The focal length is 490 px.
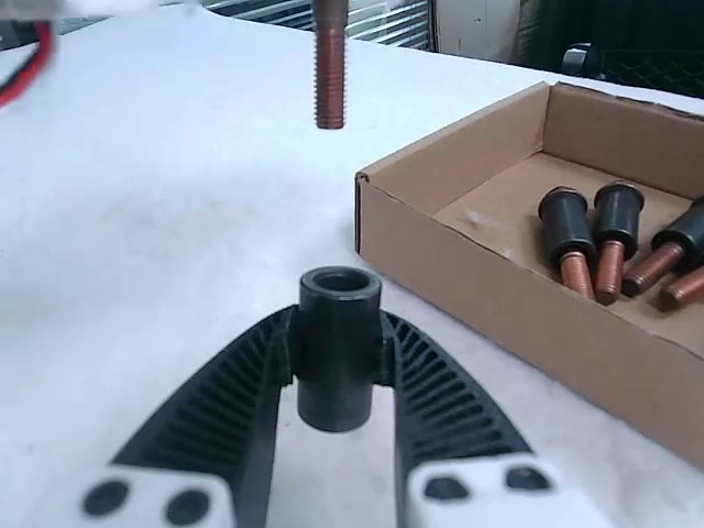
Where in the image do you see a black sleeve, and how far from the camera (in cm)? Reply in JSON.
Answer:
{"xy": [340, 331], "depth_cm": 11.7}

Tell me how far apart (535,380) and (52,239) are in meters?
0.244

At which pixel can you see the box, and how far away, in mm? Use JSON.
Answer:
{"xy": [484, 296], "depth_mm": 180}

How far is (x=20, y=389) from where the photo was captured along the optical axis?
181 mm

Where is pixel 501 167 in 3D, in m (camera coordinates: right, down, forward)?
(0.080, -0.055, 0.282)

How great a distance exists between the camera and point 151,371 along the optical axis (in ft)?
0.612

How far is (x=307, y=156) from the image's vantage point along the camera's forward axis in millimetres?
335

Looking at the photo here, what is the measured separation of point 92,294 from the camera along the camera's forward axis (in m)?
0.224

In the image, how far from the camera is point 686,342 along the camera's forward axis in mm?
186

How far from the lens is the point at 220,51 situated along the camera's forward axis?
1.844 feet

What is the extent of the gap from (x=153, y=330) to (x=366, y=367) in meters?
0.119

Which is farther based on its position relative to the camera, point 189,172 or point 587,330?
point 189,172

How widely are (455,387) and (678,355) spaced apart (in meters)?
0.076

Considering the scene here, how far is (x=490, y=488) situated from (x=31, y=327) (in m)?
0.205

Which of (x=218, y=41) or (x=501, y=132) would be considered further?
(x=218, y=41)

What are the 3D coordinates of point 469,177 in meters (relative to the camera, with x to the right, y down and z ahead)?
(0.057, -0.046, 0.262)

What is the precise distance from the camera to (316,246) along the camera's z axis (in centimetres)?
24.9

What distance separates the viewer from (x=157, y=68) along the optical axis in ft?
1.682

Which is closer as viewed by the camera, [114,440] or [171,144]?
[114,440]
